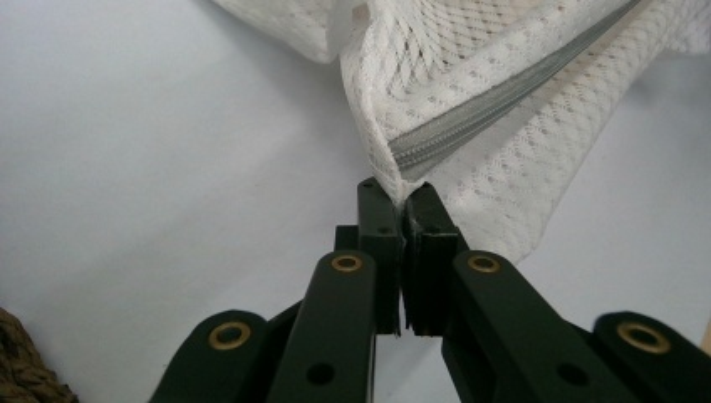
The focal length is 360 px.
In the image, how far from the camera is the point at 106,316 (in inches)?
5.07

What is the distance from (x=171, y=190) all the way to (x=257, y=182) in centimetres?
3.5

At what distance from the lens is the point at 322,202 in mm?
164

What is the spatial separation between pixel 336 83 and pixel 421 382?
146 millimetres

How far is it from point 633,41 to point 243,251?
20.3cm

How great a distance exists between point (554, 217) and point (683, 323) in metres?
0.088

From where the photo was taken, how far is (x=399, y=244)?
0.086 metres

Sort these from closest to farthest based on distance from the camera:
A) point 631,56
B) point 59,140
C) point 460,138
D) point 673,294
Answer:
1. point 460,138
2. point 59,140
3. point 631,56
4. point 673,294

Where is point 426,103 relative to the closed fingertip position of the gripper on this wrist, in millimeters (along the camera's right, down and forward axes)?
(12, -37, 1)

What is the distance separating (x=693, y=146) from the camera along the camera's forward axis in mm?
243

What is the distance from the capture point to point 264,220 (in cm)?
15.5

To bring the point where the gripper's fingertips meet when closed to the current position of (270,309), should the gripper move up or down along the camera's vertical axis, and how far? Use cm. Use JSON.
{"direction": "down", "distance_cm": 3.6}

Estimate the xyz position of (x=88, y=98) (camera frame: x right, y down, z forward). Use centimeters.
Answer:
(-11.4, -4.4, 15.4)

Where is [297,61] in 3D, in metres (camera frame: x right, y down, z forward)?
(-0.029, -0.072, 0.188)

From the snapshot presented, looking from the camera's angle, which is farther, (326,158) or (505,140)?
(326,158)

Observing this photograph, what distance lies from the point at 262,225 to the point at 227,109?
5.8cm

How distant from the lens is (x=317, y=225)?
16.0 cm

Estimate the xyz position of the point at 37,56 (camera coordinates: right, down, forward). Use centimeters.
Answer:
(-13.6, -6.2, 15.5)

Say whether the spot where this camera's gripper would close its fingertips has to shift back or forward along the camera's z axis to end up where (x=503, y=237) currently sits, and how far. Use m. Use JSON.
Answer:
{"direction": "forward", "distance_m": 0.026}

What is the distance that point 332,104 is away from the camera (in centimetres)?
18.3

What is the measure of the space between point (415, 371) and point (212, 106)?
147 mm

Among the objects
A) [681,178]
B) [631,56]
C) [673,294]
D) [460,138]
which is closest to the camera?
[460,138]

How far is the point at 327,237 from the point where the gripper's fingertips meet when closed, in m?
0.052

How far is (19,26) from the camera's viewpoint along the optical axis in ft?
0.516

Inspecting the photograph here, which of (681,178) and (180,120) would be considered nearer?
(180,120)

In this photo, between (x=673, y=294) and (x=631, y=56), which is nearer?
(x=631, y=56)

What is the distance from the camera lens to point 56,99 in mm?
150
